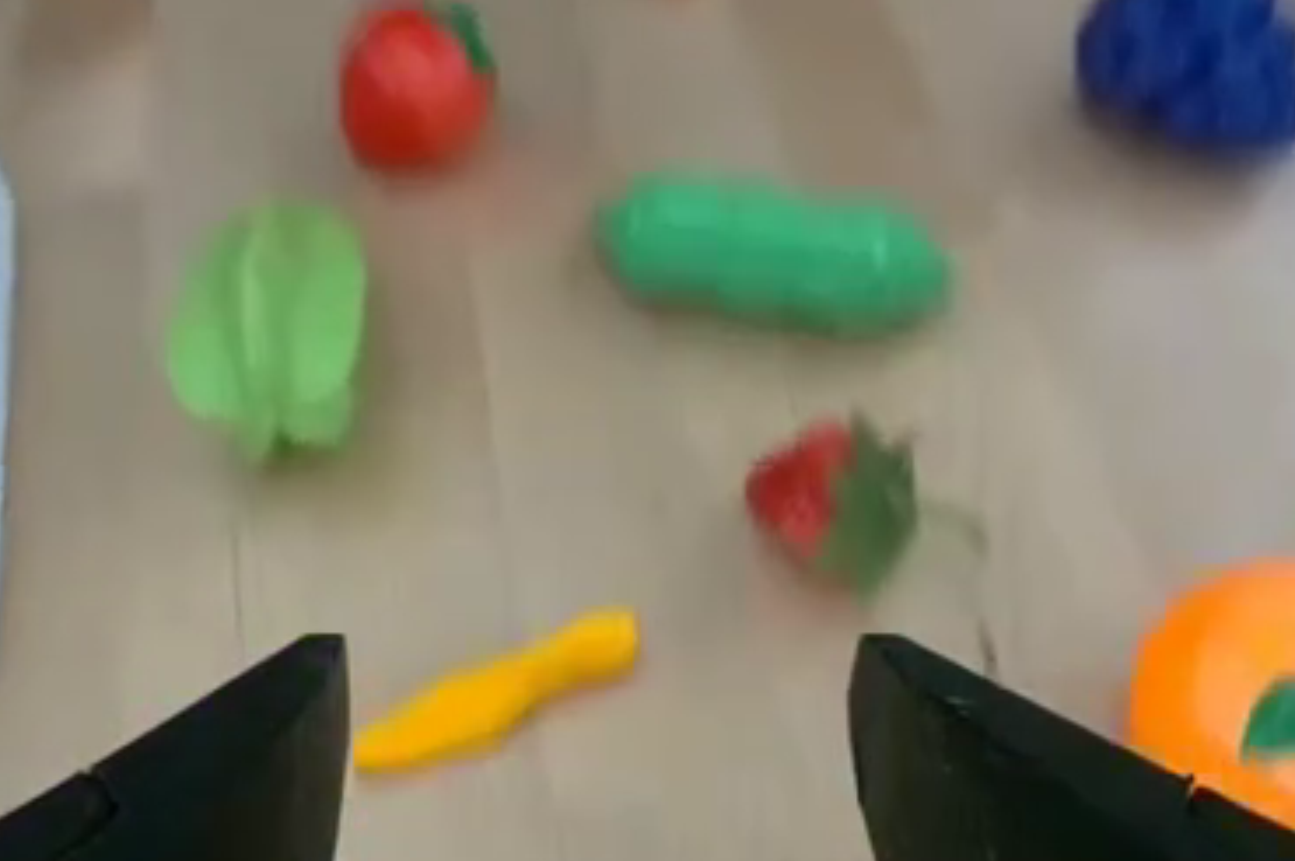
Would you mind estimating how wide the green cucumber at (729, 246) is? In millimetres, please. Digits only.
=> 32
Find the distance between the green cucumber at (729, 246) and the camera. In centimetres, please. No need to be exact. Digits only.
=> 28
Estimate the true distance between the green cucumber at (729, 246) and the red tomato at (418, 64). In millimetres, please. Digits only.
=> 99
